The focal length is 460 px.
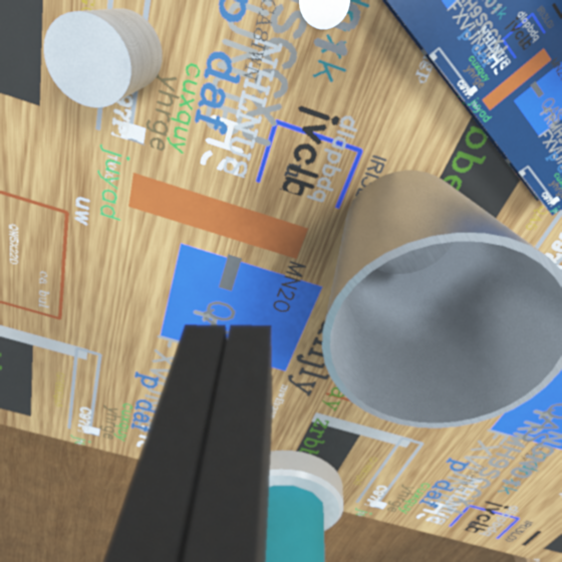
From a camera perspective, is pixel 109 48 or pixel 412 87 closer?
pixel 109 48

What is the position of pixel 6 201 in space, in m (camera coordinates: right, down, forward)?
(-0.156, -0.045, 0.263)

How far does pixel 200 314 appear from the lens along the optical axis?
296mm

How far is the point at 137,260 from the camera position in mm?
278

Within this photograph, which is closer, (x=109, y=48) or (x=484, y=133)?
(x=109, y=48)

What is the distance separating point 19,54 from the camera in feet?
0.73

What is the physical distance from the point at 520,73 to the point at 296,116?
99mm

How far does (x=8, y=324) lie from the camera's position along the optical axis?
1.024 ft

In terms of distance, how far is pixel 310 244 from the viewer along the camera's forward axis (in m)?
0.26

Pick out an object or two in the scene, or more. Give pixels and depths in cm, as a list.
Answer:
- coin (324, 12): 20.2 cm
- cylinder (101, 54): 17.9 cm
- cup (439, 307): 23.7 cm

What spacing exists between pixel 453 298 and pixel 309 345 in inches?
4.05

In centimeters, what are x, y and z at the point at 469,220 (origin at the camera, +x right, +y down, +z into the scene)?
(6.4, -2.1, 15.7)

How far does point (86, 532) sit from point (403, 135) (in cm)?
196.0

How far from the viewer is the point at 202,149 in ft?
0.79

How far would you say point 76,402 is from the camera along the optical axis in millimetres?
349

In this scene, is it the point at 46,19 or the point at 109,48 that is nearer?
the point at 109,48

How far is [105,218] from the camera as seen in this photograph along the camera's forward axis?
265 millimetres

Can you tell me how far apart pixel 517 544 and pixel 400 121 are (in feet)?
1.27
